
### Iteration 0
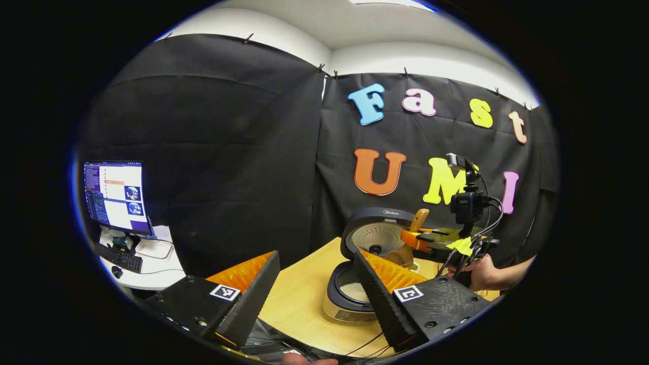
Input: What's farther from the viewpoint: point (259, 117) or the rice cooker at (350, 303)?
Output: It's point (259, 117).
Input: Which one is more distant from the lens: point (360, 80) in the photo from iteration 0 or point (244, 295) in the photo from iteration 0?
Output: Point (360, 80) in the photo from iteration 0 is further away.

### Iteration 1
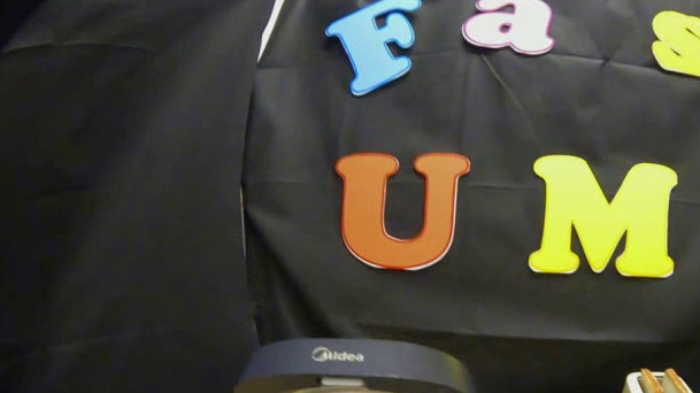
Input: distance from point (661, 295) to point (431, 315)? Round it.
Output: I'd say 55 centimeters.
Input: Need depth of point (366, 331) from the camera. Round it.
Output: 84 centimeters, roughly.
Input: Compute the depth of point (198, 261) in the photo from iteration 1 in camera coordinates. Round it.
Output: It's roughly 84 centimeters from the lens.

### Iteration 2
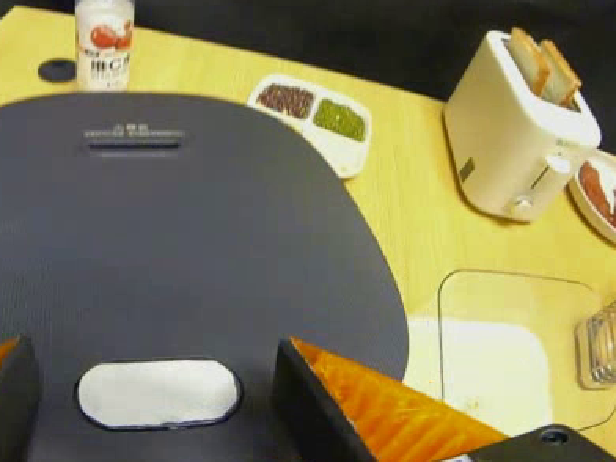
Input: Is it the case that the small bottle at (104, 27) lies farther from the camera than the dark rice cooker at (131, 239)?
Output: Yep.
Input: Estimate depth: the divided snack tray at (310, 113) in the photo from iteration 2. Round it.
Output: About 60 centimeters from the camera.
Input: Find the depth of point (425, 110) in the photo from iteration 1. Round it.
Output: Its depth is about 87 centimeters.
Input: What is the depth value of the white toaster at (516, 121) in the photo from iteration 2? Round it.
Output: Roughly 50 centimeters.
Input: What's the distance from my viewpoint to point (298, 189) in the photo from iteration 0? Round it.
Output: The camera is 101 centimeters from point (298, 189) in the photo from iteration 0.
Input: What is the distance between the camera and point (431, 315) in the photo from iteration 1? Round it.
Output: I'd say 79 centimeters.
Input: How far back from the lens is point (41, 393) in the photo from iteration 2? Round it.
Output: 14 centimeters from the camera.
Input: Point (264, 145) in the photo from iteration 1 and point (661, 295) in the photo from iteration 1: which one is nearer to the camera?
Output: The closer one is point (661, 295) in the photo from iteration 1.
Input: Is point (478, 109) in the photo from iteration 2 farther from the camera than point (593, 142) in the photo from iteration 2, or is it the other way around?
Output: Point (478, 109) in the photo from iteration 2 is further away.
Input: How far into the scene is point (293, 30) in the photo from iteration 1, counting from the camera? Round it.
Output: Maybe 103 centimeters.
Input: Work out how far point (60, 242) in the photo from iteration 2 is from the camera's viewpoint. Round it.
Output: Depth: 18 centimeters.
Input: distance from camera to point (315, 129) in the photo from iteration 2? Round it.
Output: About 59 centimeters from the camera.
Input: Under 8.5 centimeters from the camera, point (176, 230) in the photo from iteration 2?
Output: Nope.
